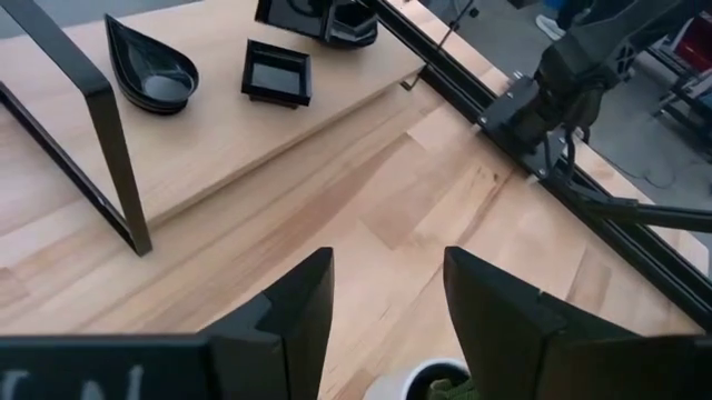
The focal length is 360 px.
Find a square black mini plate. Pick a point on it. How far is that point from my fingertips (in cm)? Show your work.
Where the fingertips would meet: at (392, 266), depth: about 11.0 cm
Square black mini plate: at (278, 67), depth: about 35.3 cm
Forward = object depth - fingertip depth = 35.3 - 11.0 = 24.3 cm
Right of the fingertips: about -8.9 cm
Down from the fingertips: about -15.4 cm
Straight-line distance = sqrt(forward^2 + right^2 + down^2) = sqrt(24.3^2 + (-8.9)^2 + (-15.4)^2) = 30.1 cm
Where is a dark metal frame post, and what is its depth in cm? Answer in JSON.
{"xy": [33, 20], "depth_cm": 14.0}
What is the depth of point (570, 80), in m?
0.418
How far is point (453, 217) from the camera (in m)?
0.422
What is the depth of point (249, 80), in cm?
32.3
